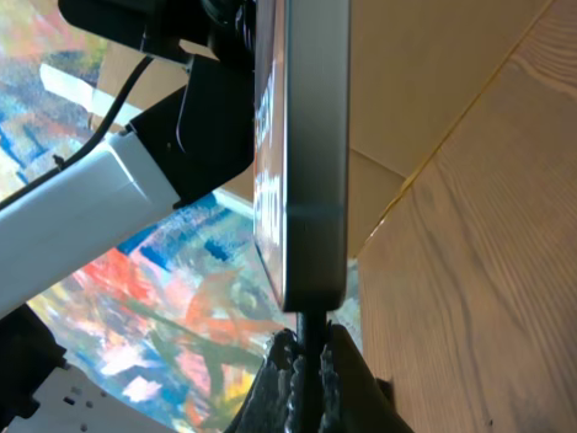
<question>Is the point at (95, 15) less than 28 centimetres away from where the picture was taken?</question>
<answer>Yes</answer>
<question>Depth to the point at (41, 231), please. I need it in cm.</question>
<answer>23.1 centimetres</answer>
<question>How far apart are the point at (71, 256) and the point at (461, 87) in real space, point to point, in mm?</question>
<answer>650 millimetres</answer>
